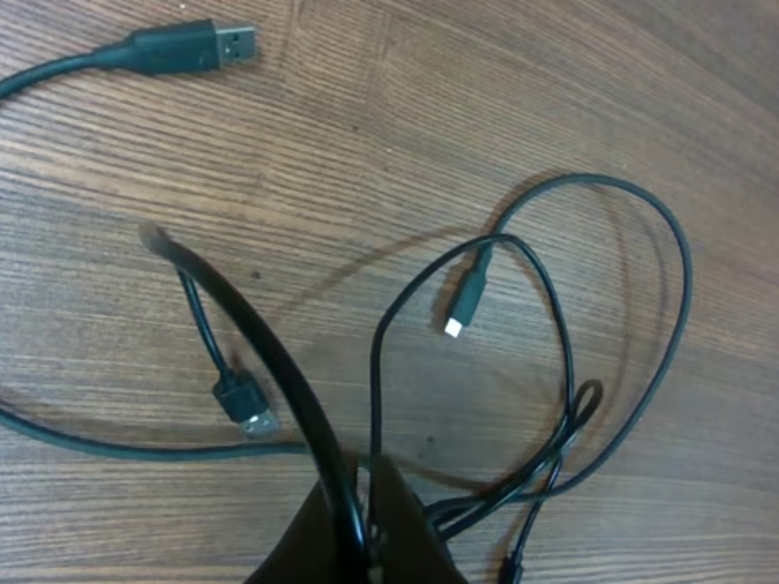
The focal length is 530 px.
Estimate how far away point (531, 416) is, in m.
0.260
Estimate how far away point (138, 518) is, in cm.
18.2
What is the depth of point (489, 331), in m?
0.243
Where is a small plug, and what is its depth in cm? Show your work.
Position in the image: (239, 391)
Opposite edges: (229, 416), (263, 393)
Apparent size = sqrt((263 - 229)^2 + (416 - 393)^2) = 41 px
Real size: about 1.4 cm
Depth = focal length * real size / apparent size = 530 * 1.4 / 41 = 18.1 cm
